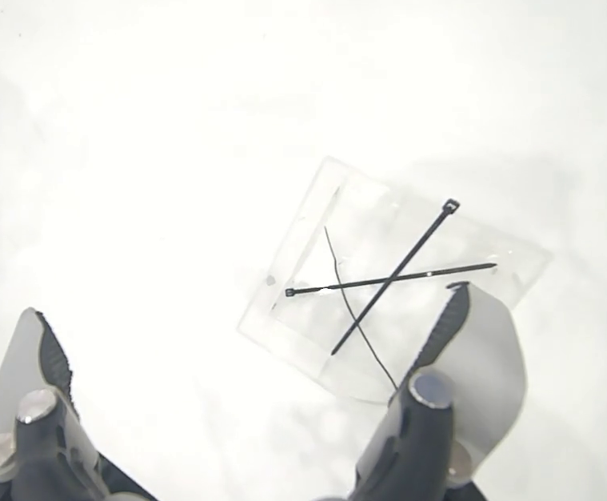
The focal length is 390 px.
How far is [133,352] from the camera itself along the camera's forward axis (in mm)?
236

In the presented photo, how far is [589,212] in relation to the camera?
18.3cm

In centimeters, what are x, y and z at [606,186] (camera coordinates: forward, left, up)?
(18.2, -12.4, 2.4)

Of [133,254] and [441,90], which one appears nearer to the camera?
[441,90]

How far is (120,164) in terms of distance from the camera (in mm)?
240

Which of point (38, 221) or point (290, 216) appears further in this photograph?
point (38, 221)

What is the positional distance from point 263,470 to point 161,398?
0.084 metres

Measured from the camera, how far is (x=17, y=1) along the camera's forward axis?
259mm

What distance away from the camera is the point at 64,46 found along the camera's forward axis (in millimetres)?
249

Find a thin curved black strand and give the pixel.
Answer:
(334, 262)

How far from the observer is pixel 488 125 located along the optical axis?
0.632 feet

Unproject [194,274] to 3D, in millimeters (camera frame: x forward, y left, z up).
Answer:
(227, 70, -16)

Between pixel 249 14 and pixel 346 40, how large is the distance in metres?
0.059

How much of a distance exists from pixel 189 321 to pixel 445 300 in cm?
14.9

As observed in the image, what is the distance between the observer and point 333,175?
8.18 inches

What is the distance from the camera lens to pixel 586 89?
0.185m

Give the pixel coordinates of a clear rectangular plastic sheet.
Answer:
(294,334)

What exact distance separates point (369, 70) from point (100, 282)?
215mm

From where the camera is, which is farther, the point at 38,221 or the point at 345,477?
the point at 38,221
